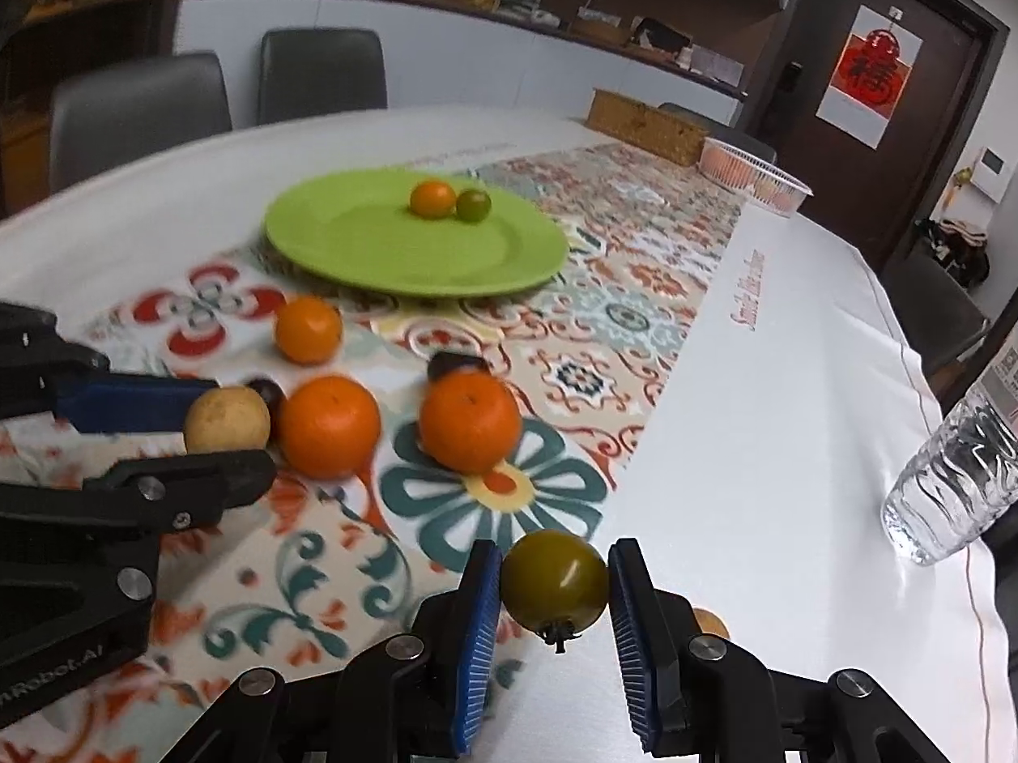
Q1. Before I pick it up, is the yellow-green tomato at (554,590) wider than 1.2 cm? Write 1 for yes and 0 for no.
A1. 1

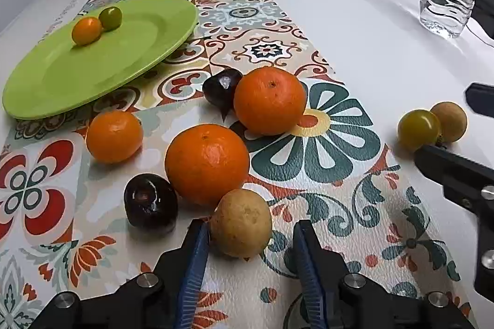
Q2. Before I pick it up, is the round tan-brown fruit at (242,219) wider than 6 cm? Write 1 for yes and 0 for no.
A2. 0

